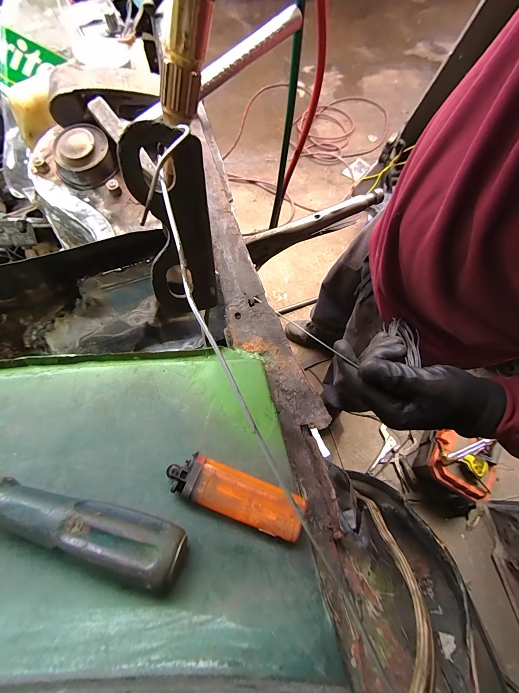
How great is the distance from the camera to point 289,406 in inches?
8.81

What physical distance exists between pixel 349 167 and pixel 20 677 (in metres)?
2.312

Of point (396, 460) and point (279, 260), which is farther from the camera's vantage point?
point (279, 260)

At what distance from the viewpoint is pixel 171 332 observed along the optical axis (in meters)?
0.346

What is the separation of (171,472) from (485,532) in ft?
4.601

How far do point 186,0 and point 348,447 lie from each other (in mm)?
1280

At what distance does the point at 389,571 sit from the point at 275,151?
235.1cm

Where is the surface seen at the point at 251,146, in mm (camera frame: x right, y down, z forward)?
(-56, -1366, 1992)

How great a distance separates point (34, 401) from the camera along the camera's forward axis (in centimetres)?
18.1

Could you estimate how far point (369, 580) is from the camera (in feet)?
0.591

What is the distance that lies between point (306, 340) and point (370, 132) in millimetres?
1750

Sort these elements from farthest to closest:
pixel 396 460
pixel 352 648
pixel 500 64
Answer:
pixel 396 460
pixel 500 64
pixel 352 648

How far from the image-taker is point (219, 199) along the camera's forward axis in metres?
0.309

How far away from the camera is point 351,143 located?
6.629 feet

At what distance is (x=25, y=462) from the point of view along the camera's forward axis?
0.167 metres

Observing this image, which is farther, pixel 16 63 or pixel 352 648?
pixel 16 63

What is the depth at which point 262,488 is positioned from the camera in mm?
164

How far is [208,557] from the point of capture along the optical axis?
157 mm

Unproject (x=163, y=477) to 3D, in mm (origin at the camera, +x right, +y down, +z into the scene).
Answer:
(-56, 76, 169)

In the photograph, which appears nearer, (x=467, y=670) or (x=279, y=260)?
(x=467, y=670)

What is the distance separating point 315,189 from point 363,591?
201.2 cm

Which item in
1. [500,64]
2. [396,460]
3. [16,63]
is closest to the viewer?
[500,64]

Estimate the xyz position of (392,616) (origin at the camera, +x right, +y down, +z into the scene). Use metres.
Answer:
(0.078, 0.159, 0.171)
